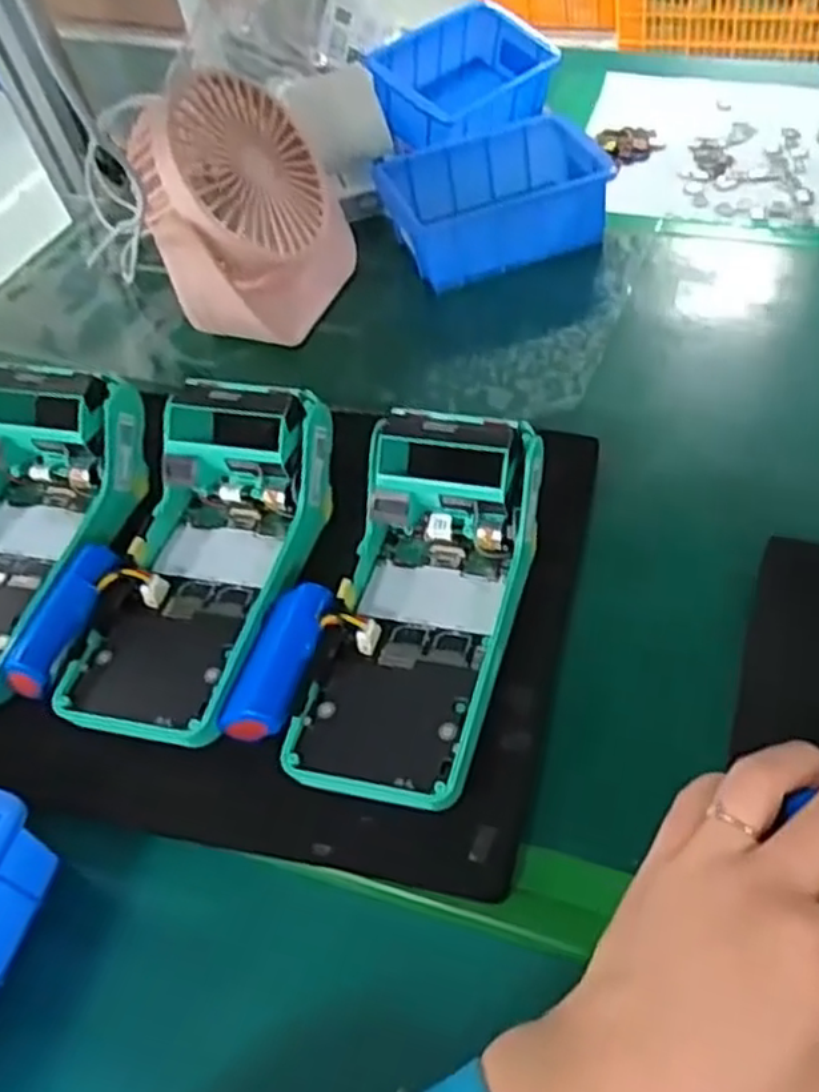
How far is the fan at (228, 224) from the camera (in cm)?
52.4
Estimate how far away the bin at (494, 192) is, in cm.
58.7
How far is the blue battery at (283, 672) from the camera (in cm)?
37.0
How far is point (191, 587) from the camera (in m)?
0.358
